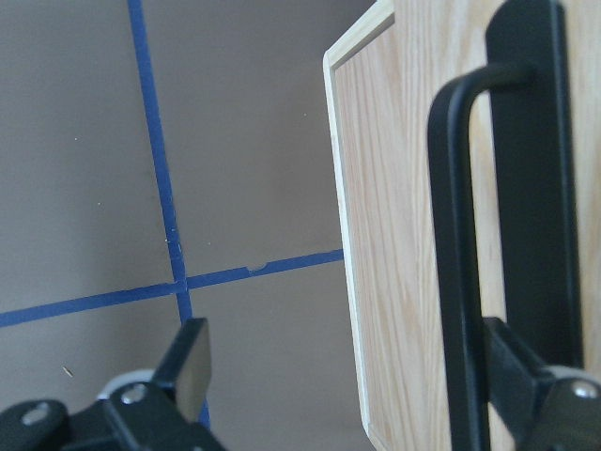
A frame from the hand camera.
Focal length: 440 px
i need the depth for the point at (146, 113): Approximately 33.6 cm.
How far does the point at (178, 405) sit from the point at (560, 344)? 12.7 cm or so.
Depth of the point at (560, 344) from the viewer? 15.2 cm.
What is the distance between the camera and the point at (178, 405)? 10.8 cm.
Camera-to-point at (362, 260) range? 35.3 cm.
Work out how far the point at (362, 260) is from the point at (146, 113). I'd say 20.3 cm.
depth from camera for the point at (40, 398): 33.4 cm from the camera.
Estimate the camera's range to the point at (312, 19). Maybe 36.4 cm.
